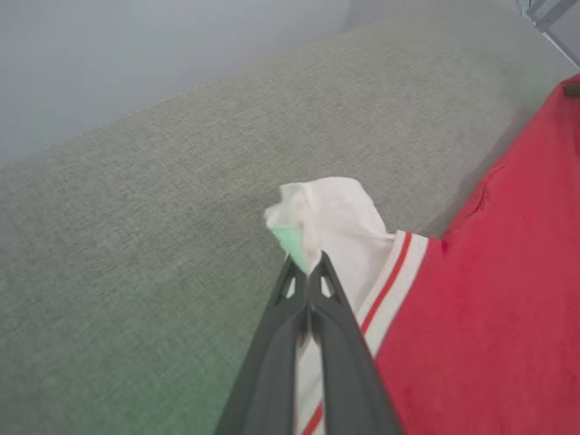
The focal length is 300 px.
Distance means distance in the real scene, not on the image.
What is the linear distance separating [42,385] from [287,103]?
0.681 feet

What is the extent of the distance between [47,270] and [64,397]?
0.055 m

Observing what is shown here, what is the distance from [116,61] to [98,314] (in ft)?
0.992

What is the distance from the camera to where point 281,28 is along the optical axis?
17.61 inches

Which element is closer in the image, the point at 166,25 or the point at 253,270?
the point at 253,270

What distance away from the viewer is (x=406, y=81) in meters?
0.242

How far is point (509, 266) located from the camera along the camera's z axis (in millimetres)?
182

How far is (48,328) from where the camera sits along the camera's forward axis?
12.4cm

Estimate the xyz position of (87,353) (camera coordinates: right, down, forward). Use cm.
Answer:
(-8.3, 5.6, 12.3)

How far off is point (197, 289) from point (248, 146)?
0.321ft

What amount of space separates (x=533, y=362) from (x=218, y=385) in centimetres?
17.9

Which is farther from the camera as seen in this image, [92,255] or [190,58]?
[190,58]

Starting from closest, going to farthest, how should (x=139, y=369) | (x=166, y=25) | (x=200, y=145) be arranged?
(x=139, y=369)
(x=200, y=145)
(x=166, y=25)

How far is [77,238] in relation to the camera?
0.477 feet

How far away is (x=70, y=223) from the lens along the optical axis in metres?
0.149

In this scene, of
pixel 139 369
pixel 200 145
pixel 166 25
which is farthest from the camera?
pixel 166 25

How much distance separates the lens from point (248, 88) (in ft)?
0.710

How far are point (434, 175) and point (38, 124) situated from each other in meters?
0.392

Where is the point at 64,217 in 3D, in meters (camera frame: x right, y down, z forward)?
(-0.109, 0.000, 0.150)

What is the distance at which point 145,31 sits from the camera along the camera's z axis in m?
0.322

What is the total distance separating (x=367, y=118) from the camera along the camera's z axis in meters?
0.236

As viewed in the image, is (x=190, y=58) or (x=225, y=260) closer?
(x=225, y=260)

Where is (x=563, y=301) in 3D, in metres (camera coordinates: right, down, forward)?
(0.189, 0.058, 0.182)
